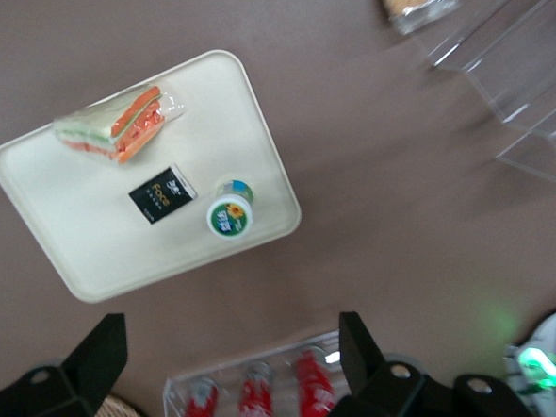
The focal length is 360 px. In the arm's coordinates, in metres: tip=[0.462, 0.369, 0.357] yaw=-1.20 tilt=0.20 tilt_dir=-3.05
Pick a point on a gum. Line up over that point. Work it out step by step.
Gum: at (228, 215)
Where the gripper would land: (266, 148)
Offset right in the picture ≈ -0.044 m
Offset up in the picture ≈ -0.066 m
Picture right, in the arm's axes = (cos(yaw), sin(yaw)) = (cos(-1.20), sin(-1.20)) = (0.362, -0.932)
Picture up, in the arm's axes = (-sin(yaw), cos(yaw)) = (0.932, 0.362)
Move = offset right · picture right + offset up · picture up = -0.044 · (0.362, -0.932) + (-0.066) · (0.932, 0.362) = (-0.077, 0.017) m
Goal = tip + move = (0.462, 0.369) + (-0.077, 0.017) = (0.385, 0.386) m
Length of the move = √((-0.077)² + 0.017²) = 0.079 m
Already lined up (within 0.02 m)? 0.079 ≥ 0.02, so no
